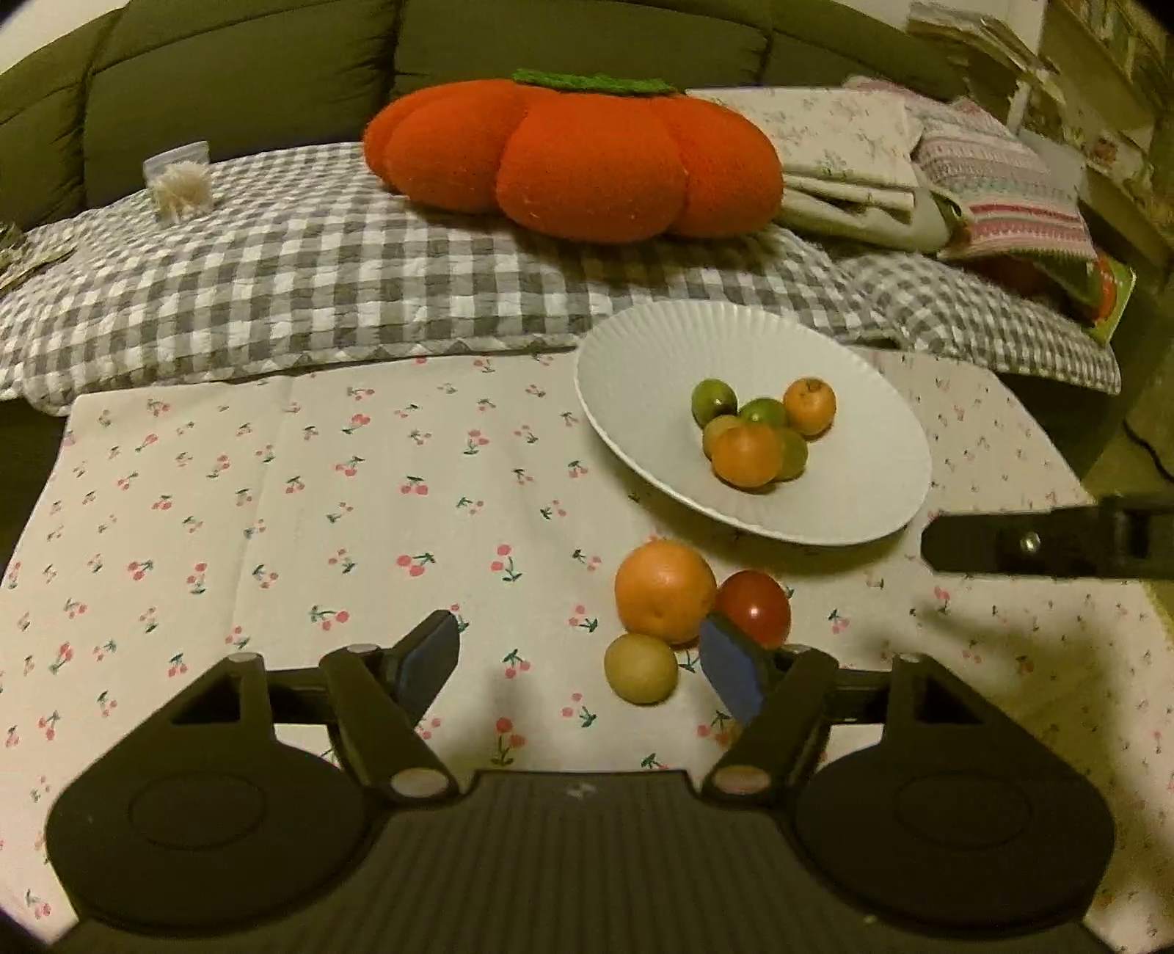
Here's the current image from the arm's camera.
Query: If this photo were cropped to just its left half, would most of the cherry-print cloth at (294, 514) survive the crop?
Result: yes
Query: Which side of the striped pillow at (1006, 199) do I nudge, right or left, so it ends up farther from the middle of the image?
Result: left
